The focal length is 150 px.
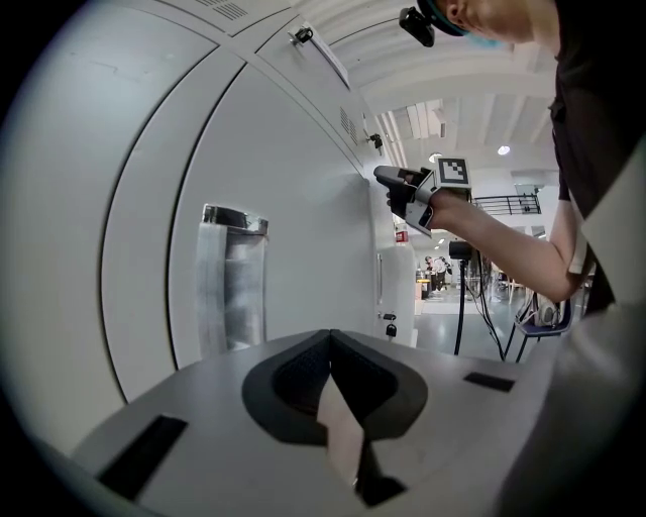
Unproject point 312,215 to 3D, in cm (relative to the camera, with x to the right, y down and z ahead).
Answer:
(-1.3, -4.3, 14.6)

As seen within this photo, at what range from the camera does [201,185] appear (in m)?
0.064

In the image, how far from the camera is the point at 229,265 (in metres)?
0.080

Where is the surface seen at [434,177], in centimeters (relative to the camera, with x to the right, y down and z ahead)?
(19.3, -14.6, 21.8)

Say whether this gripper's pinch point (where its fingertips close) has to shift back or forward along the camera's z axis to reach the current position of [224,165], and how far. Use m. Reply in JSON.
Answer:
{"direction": "back", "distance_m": 0.036}

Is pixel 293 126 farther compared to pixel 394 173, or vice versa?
pixel 394 173

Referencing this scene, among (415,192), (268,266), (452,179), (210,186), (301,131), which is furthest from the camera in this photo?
(415,192)

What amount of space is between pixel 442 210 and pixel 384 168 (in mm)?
149

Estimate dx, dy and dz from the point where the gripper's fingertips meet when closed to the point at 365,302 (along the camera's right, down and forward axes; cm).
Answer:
(6.2, 2.3, 14.9)

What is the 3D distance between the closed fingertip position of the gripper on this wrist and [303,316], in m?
0.034

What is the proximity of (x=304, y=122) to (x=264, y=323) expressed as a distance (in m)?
0.202

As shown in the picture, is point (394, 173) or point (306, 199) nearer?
point (306, 199)

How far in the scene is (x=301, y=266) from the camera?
131 millimetres

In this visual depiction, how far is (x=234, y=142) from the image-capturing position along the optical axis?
0.077m

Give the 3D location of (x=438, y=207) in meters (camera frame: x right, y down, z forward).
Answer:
(0.207, -0.095, 0.236)

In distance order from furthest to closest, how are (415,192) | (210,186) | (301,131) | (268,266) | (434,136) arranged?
1. (434,136)
2. (415,192)
3. (301,131)
4. (268,266)
5. (210,186)

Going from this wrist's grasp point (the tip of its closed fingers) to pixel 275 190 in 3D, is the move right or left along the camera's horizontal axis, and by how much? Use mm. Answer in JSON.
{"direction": "left", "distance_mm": 47}

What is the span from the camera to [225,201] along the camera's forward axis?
7.7cm

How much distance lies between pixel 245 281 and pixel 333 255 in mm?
106

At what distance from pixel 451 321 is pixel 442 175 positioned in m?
3.083

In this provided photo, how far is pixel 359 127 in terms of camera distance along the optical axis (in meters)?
0.303

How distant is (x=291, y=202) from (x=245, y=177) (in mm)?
43

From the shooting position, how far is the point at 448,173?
205 mm

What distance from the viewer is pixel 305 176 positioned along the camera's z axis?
138 mm

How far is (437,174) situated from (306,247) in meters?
0.269

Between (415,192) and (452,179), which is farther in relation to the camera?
(415,192)

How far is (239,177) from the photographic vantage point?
84 mm
